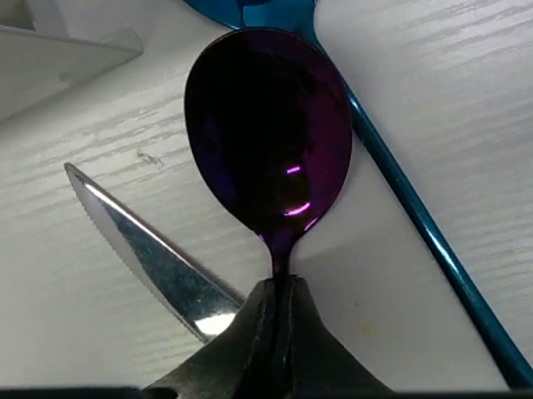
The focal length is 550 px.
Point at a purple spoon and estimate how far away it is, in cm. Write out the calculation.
Position in the image: (267, 101)
Edge pixels: (211, 44), (329, 207)
Size in the image = sqrt((329 - 211)^2 + (207 - 44)^2) = 201 px
Real size: about 4.5 cm
Depth = focal length * real size / size in the image = 550 * 4.5 / 201 = 12.3 cm
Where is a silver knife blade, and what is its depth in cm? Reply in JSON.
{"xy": [196, 298], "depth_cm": 15.2}
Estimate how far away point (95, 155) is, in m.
0.147
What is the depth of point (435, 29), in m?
0.129
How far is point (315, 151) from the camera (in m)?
0.125
